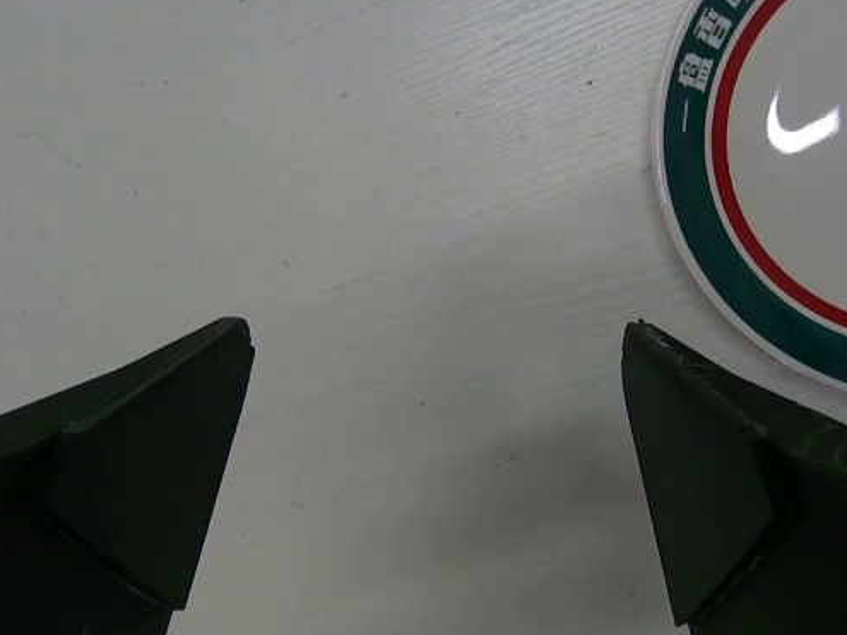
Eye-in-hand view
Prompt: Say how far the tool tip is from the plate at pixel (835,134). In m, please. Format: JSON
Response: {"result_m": 0.167}

